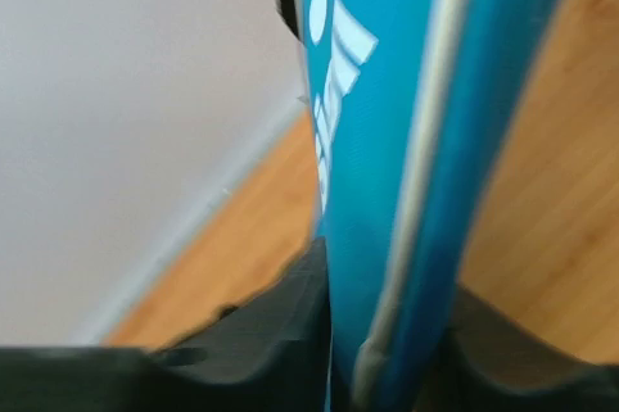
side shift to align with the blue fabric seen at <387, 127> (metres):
0.003 to the right
